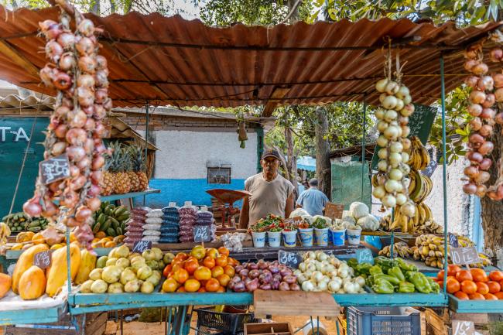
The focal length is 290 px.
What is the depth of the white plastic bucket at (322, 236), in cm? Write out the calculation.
Edges: (321, 228), (321, 246)
Physical span ≈ 21.1 cm
Apparent span = 246 - 228 = 18 px
Depth = focal length × physical span / apparent span = 290 × 21.1 / 18 = 339.9 cm
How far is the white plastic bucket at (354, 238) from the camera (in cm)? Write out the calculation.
Edges: (353, 229), (353, 245)
Physical span ≈ 19.4 cm
Apparent span = 245 - 229 = 16 px
Depth = focal length × physical span / apparent span = 290 × 19.4 / 16 = 351.6 cm
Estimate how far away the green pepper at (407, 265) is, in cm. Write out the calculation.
Edges: (395, 259), (418, 271)
Physical span ≈ 26.4 cm
Apparent span = √((418 - 395)² + (271 - 259)²) = 26 px
Depth = focal length × physical span / apparent span = 290 × 26.4 / 26 = 294.5 cm
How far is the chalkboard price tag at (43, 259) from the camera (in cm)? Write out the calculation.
Edges: (43, 250), (43, 269)
Physical span ≈ 18.3 cm
Apparent span = 269 - 250 = 19 px
Depth = focal length × physical span / apparent span = 290 × 18.3 / 19 = 279.3 cm
